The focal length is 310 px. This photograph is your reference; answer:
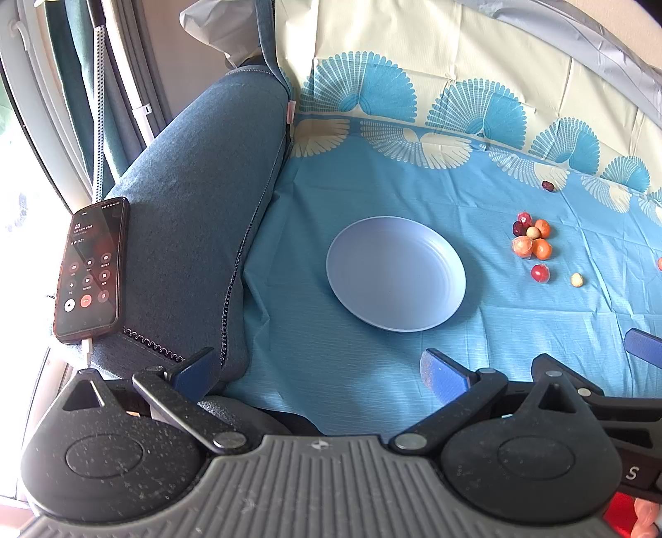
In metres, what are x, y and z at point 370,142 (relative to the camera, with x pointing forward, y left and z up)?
(0.657, -0.110, 0.309)

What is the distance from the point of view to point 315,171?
593 millimetres

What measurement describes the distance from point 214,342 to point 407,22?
70.6cm

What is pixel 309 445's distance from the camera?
59 millimetres

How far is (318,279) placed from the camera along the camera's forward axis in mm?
431

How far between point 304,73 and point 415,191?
36.5cm

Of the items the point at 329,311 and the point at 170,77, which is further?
the point at 170,77

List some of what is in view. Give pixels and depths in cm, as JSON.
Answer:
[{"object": "phone", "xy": [92, 269], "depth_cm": 23.2}, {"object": "blue sofa armrest", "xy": [199, 215], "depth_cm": 33.1}, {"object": "empty pale blue plate", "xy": [396, 273], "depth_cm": 43.7}]

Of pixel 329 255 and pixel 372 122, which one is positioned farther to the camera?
pixel 372 122

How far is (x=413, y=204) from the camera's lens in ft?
1.76

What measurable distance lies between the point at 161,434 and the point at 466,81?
2.559 ft

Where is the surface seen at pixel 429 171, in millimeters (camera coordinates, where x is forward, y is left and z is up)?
(596, -226, 221)

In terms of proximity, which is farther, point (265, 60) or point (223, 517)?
point (265, 60)

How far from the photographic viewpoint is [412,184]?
569 millimetres

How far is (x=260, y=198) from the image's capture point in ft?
1.61

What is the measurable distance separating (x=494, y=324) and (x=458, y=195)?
282 mm

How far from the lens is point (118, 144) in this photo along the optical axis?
67.4cm

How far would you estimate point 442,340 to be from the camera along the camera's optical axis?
37.7 cm
